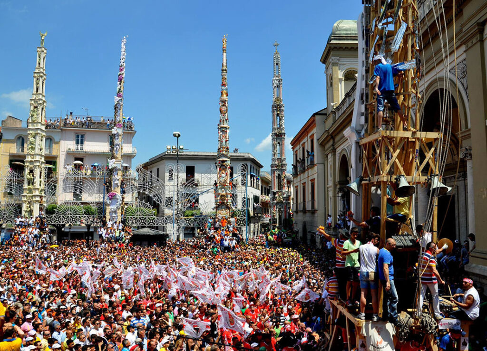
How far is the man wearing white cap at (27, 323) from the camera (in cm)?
807.8
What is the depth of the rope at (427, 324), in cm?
623.8
